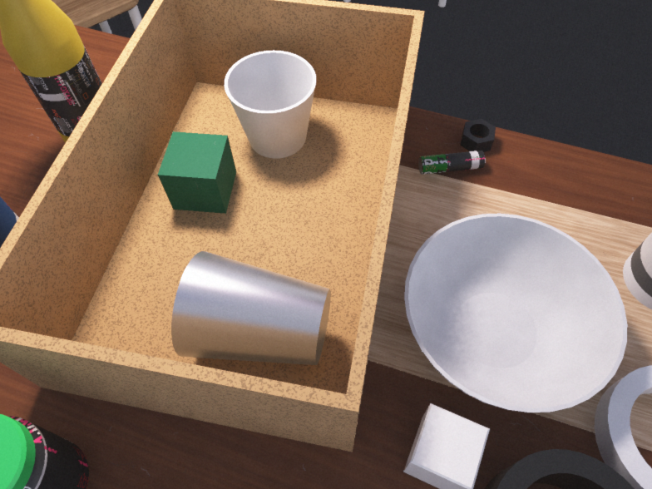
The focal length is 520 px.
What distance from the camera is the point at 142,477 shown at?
0.392 m

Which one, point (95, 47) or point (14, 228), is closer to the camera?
point (14, 228)

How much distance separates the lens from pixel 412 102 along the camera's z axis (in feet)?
5.878

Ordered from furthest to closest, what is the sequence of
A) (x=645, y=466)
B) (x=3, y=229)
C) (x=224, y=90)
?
(x=224, y=90), (x=3, y=229), (x=645, y=466)

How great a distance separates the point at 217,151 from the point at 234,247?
9.1 cm

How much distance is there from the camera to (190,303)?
376 mm

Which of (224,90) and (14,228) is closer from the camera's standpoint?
(14,228)

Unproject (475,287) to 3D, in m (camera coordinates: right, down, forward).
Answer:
(0.134, 0.038, 0.466)

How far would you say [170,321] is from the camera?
45.6 centimetres

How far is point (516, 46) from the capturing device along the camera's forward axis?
1942mm

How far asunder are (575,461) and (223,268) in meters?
0.280

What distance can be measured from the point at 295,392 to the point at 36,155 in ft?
1.421

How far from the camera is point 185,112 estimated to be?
1.939ft

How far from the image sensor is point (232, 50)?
567 mm

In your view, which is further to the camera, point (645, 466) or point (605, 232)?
point (605, 232)

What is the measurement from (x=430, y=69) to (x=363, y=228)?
5.070 ft

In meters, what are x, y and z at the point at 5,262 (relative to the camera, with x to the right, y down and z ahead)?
(-0.218, 0.012, 0.354)

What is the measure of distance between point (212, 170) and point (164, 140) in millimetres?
117

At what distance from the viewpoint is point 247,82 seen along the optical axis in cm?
53.7

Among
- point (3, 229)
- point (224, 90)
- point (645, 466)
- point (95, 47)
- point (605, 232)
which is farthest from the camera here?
point (95, 47)

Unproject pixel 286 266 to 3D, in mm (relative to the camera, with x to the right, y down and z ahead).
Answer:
(-37, 20, 483)

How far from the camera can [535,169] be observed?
54.4 cm

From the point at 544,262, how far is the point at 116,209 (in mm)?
389
